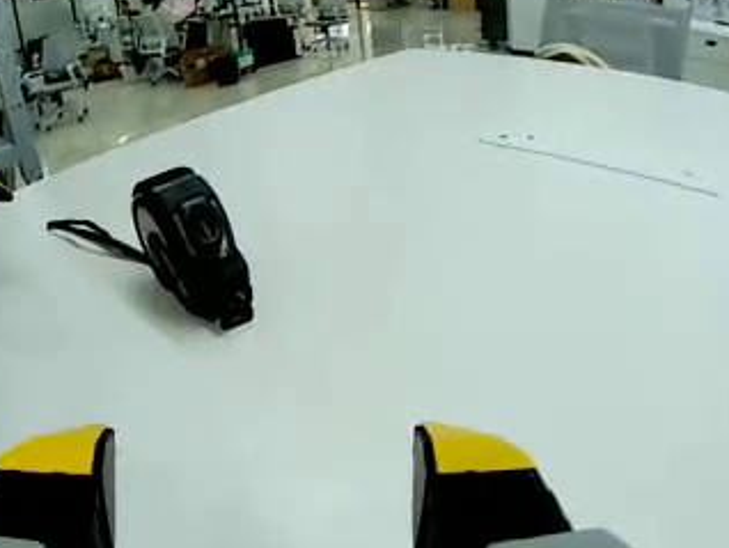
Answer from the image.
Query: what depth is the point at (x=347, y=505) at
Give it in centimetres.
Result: 19.5 centimetres
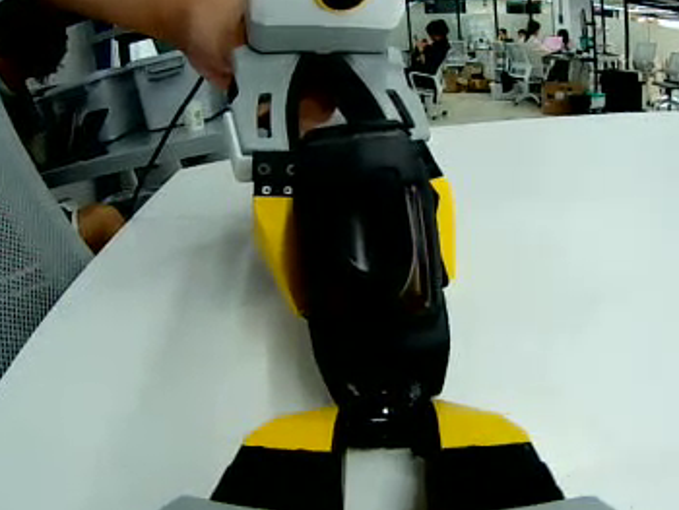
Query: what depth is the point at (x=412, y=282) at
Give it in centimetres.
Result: 12.0 centimetres
